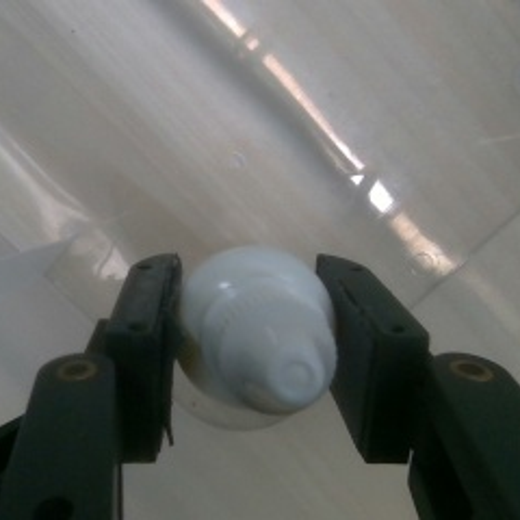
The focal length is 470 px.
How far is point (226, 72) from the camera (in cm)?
14.3
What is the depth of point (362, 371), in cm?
7.7
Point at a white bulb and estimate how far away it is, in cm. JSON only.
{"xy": [254, 336], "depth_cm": 7.4}
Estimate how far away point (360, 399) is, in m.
0.08
